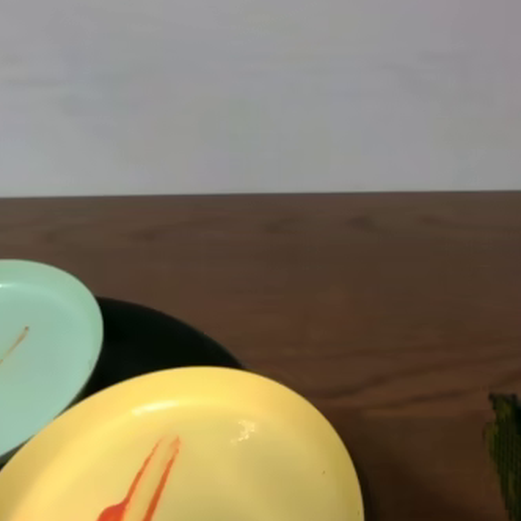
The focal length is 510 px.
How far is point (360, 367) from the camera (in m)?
0.349
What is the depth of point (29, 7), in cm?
53.0
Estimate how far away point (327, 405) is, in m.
0.321
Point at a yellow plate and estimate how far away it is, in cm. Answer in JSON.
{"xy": [195, 460], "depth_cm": 26.9}
